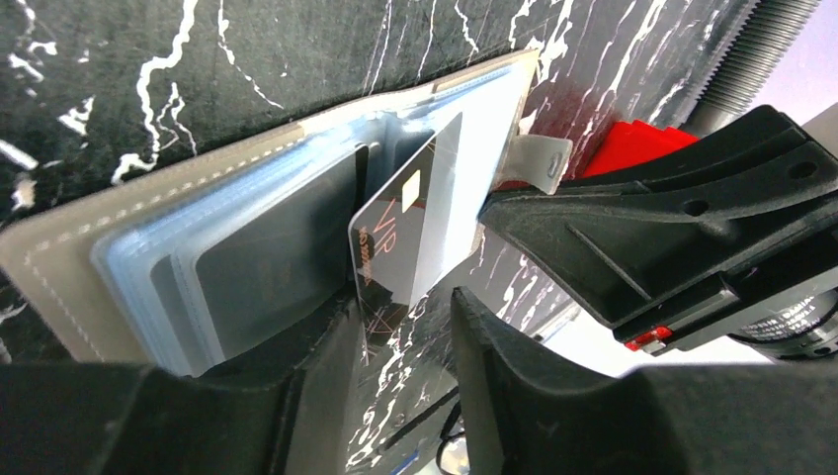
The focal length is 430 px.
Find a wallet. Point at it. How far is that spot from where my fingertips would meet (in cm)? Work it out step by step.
Where the fingertips would meet: pixel (404, 292), depth ≈ 14.9 cm
Wallet: pixel (170, 269), depth ≈ 8.9 cm
Forward = object depth - fingertip depth = 8.9 - 14.9 = -6.0 cm
Right of the fingertips ≈ -4.8 cm
Down from the fingertips ≈ -1.2 cm
Distance = sqrt(forward^2 + right^2 + down^2) = sqrt((-6.0)^2 + (-4.8)^2 + (-1.2)^2) = 7.8 cm
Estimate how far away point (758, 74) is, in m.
0.40
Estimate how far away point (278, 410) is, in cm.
6.1
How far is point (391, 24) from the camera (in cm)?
10.5
